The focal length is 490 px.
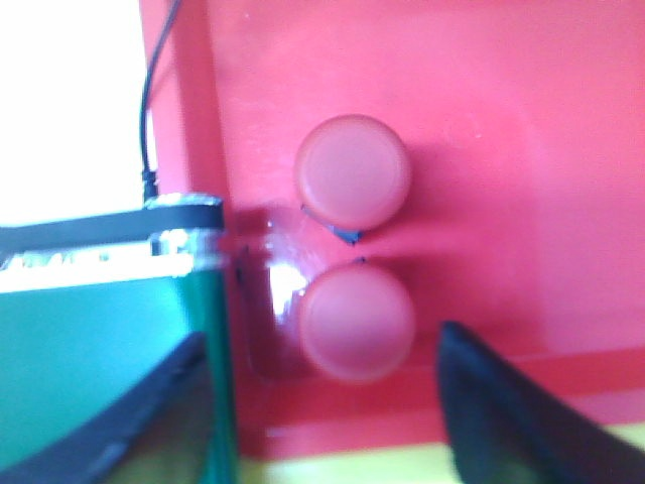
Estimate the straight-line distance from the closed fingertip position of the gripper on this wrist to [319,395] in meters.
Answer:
0.11

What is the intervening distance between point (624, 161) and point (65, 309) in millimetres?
243

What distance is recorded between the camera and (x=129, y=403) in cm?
8.2

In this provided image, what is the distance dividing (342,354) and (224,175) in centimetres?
11.5

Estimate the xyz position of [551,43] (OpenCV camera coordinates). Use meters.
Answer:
(0.109, -0.088, 0.235)

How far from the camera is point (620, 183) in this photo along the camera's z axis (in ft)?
0.76

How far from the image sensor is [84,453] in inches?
2.71

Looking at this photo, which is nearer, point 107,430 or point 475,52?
point 107,430

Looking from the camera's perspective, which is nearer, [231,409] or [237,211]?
[231,409]

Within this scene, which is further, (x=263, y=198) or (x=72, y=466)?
(x=263, y=198)

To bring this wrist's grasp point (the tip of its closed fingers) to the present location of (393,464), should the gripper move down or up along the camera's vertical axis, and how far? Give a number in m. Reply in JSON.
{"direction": "down", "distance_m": 0.063}

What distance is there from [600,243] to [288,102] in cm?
16.0

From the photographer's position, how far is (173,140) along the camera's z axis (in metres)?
0.21

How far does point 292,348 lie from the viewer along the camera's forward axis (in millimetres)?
233

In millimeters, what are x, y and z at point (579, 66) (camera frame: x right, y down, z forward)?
(122, -77, 234)

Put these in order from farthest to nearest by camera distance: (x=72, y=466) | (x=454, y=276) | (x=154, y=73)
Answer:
(x=454, y=276) → (x=154, y=73) → (x=72, y=466)

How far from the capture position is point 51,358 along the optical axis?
0.17 meters

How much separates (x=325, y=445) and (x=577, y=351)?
0.402 ft

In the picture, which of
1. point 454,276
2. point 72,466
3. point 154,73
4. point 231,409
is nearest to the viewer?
point 72,466

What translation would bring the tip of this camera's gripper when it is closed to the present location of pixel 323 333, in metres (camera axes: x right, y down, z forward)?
(-0.002, 0.001, 0.041)

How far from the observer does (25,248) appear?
7.03 inches

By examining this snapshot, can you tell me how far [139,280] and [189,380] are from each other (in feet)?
0.24

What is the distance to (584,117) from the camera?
0.23 meters

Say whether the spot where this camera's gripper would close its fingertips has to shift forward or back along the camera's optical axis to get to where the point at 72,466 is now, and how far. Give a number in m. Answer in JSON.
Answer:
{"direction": "back", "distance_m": 0.051}

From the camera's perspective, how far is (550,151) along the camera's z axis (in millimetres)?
234

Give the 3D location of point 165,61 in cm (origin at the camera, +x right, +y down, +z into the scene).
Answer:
(-6.5, -7.2, 21.2)

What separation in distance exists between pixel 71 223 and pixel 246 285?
0.08 meters
